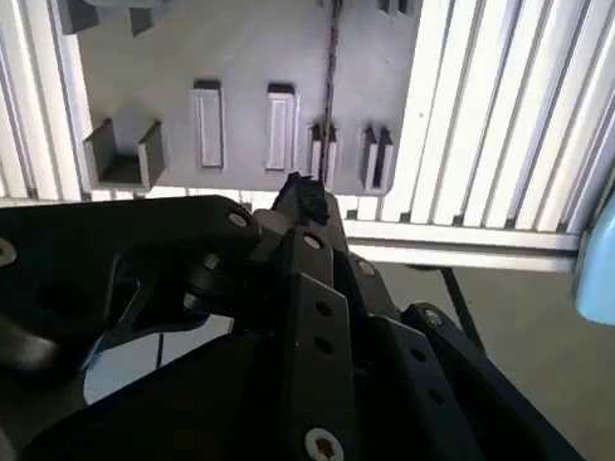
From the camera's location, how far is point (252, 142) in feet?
1.087

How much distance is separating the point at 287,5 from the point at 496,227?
0.221 meters

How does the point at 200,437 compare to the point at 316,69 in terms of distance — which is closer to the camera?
the point at 200,437

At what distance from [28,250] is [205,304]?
39 mm

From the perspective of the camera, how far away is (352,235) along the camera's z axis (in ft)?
1.259

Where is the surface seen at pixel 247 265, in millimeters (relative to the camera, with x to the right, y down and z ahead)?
(-13, 8, 107)

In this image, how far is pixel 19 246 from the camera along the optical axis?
7.4 centimetres

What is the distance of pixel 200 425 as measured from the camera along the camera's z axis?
6.7 cm

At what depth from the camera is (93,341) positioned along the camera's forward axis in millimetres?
68

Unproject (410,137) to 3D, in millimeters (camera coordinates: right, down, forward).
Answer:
(70, -64, 341)

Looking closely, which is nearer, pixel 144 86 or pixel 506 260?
pixel 144 86

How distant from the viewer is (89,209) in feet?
0.292

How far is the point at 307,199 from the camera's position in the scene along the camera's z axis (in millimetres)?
148

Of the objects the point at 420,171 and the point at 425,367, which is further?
the point at 420,171

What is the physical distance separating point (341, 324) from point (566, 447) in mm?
45

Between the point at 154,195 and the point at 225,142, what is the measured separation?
7.4cm

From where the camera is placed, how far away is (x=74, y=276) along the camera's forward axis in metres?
0.074

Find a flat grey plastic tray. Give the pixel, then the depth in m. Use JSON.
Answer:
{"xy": [244, 42], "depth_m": 0.299}
